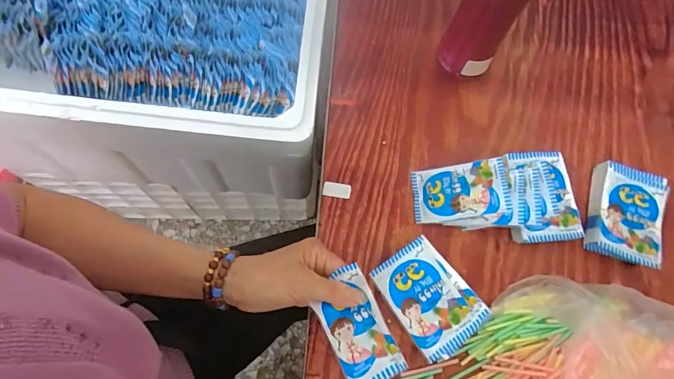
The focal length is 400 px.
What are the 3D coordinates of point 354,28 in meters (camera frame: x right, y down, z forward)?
(0.024, -0.226, 0.557)

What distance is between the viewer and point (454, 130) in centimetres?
49.9

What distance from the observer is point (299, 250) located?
37.0 cm

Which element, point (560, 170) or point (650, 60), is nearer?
point (560, 170)

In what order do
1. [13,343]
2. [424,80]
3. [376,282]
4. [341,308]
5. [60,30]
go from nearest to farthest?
[13,343] < [341,308] < [376,282] < [424,80] < [60,30]

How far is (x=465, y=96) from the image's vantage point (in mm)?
514

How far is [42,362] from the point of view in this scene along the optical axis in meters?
0.215

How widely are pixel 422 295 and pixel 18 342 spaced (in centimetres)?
32.6

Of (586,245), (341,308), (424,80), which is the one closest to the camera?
(341,308)

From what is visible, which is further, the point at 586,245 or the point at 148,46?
the point at 148,46

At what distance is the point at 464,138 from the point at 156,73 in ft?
1.606

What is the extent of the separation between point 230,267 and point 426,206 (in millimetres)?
229

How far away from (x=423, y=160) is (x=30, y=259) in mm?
391

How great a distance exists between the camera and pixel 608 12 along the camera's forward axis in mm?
581

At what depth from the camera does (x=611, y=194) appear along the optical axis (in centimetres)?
46.0

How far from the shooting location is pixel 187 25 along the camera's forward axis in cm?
65.2

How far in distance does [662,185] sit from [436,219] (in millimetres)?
268

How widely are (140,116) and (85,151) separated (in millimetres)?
144

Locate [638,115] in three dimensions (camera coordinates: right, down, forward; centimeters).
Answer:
(40.3, -9.9, 53.2)

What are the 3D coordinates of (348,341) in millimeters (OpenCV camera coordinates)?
(9, 129, 338)

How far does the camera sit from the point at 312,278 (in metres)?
0.358

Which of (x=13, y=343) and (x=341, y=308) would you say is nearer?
(x=13, y=343)

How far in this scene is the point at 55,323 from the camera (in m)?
0.228
